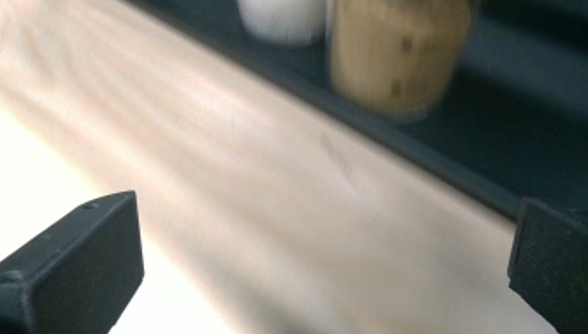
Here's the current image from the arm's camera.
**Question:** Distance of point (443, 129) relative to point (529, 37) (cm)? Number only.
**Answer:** 9.8

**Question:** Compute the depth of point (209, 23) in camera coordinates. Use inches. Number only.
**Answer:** 11.1

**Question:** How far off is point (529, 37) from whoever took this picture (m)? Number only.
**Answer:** 0.254

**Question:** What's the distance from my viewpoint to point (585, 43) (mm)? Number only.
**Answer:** 249

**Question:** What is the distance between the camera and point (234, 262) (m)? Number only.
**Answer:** 0.199

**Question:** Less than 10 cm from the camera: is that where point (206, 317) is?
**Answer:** No

